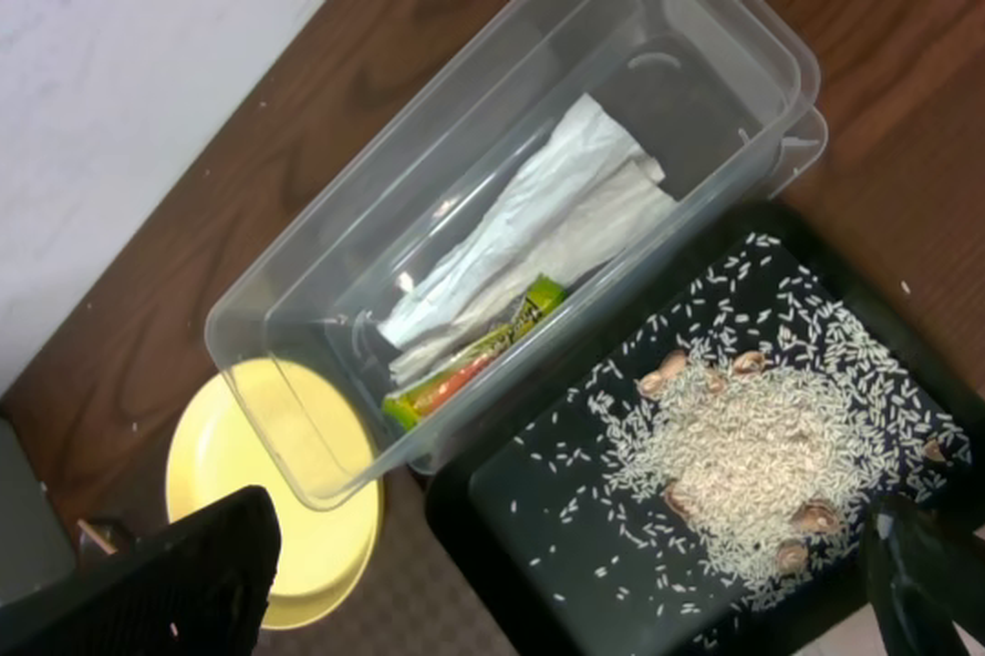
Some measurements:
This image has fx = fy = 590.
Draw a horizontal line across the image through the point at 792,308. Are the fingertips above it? No.
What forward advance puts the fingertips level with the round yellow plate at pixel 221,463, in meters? 0.287 m forward.
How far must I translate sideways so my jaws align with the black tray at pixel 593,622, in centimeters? It's 1.8 cm to the right.
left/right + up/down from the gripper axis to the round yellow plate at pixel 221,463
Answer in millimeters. Go 259 mm to the left and 208 mm down.
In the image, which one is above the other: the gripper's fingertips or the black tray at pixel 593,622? The gripper's fingertips appear above the black tray at pixel 593,622 in the image.
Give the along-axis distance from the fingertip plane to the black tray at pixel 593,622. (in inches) Close to 7.0 in.
